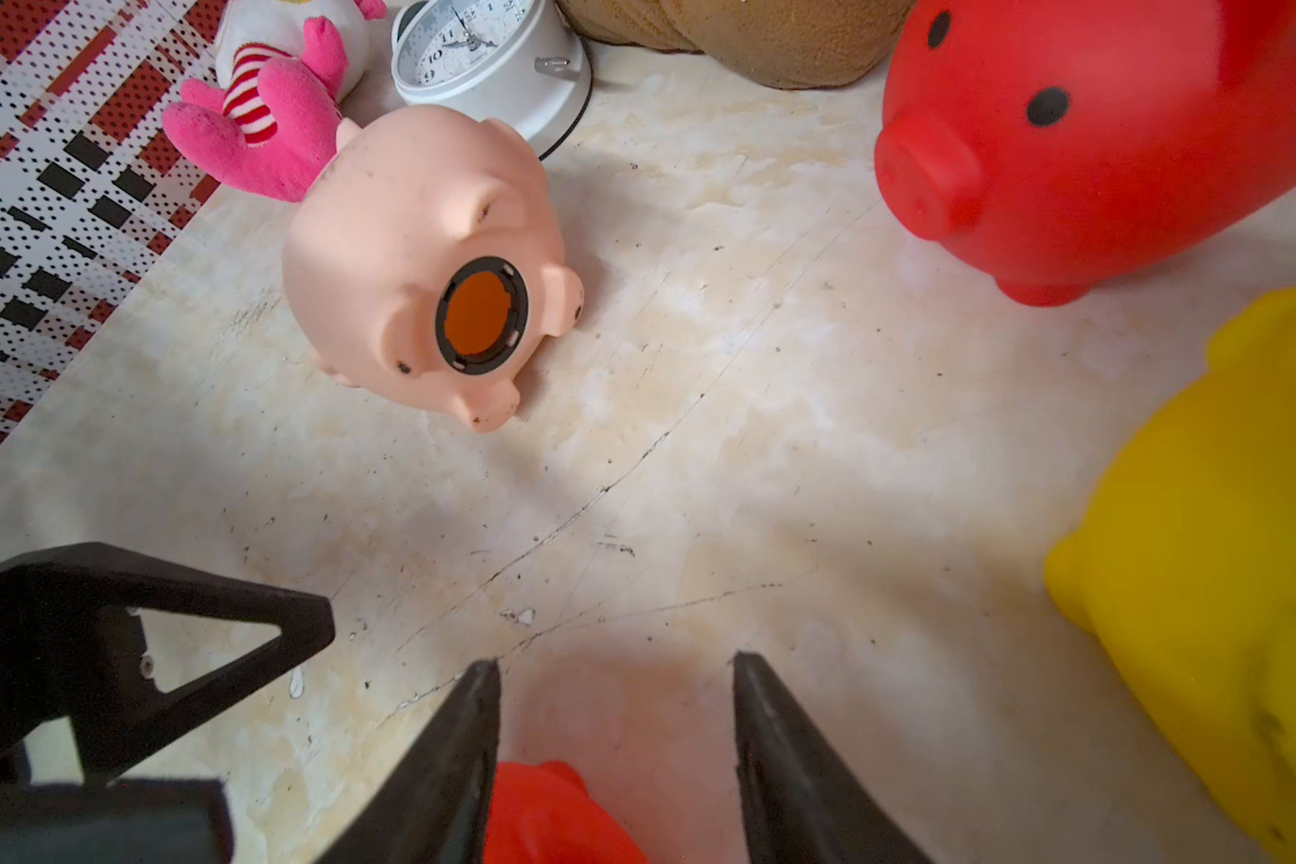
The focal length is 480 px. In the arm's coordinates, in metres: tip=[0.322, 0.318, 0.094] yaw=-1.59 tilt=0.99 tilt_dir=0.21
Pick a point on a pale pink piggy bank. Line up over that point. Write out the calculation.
Pale pink piggy bank: pixel (429, 261)
Going straight down, the gripper lands at: (693, 701)
Gap right in the image ~ -0.063 m
Gap up in the image ~ 0.124 m
Image right, in the arm's axes = (cos(yaw), sin(yaw)) = (cos(-1.59), sin(-1.59)) = (-0.019, -1.000)
Image up, in the arm's axes = (-sin(yaw), cos(yaw)) = (1.000, -0.019)
Move = gap right * image right + gap up * image up = -0.063 * (-0.019, -1.000) + 0.124 * (1.000, -0.019) = (0.125, 0.061) m
Goal = tip + move = (0.322, 0.318) + (0.125, 0.061) = (0.447, 0.379) m
Distance to move = sqrt(0.125**2 + 0.061**2) = 0.139 m
Already lined up (within 0.02 m)? 0.139 >= 0.02, so no
